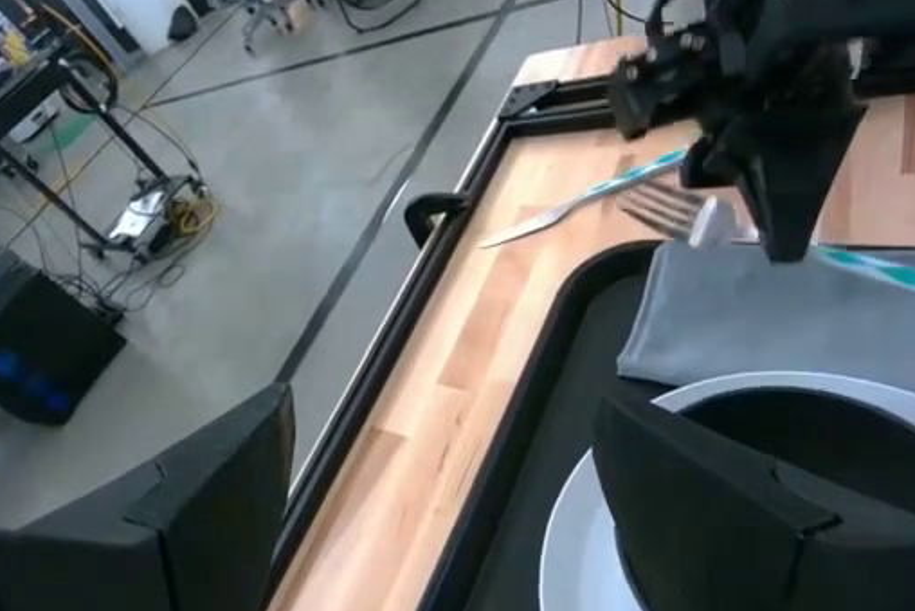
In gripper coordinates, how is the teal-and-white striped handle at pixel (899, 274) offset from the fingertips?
32.0 centimeters to the right, 5.2 centimeters down, 26.5 centimeters forward.
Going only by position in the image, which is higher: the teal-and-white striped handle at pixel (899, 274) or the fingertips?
The teal-and-white striped handle at pixel (899, 274).
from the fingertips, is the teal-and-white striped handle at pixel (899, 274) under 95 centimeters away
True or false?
True.
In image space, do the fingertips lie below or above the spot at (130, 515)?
Above.
